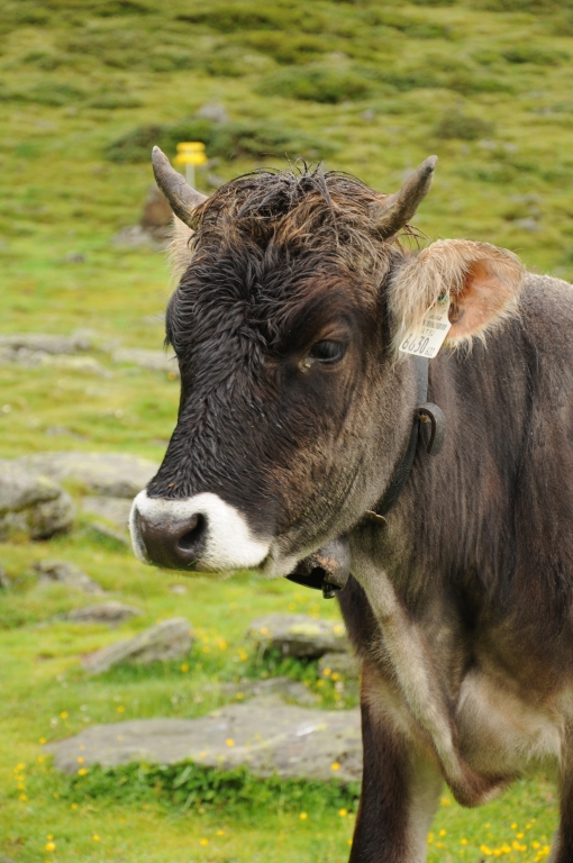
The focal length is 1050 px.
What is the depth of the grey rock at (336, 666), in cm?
809.4
